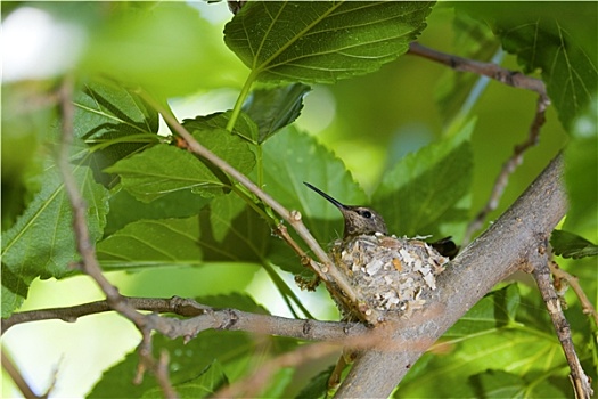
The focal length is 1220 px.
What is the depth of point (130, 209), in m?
0.58
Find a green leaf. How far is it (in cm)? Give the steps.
Location: (189, 238)
Endpoints: (98, 252), (267, 227)
Size in pixels = √((267 − 98)² + (252 − 227)²) = 171 px
Actual size ≈ 8.0 cm
Depth = focal length × actual size / size in pixels = 1220 × 8.0 / 171 = 57.1 cm
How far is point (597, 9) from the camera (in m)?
0.37
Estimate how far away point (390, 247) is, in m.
0.59
